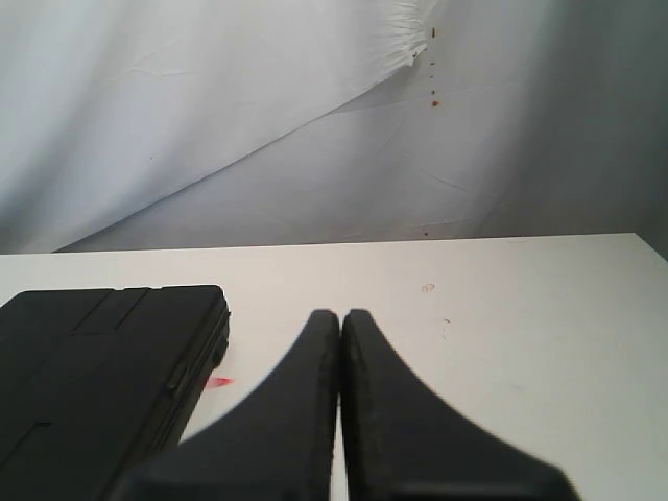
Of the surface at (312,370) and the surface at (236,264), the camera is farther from the surface at (236,264).
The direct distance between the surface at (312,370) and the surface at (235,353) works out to 43cm.
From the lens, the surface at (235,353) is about 50cm away.
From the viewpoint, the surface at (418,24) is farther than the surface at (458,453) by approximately 74cm.
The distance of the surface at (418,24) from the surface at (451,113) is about 15cm.
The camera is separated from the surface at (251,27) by 81cm.
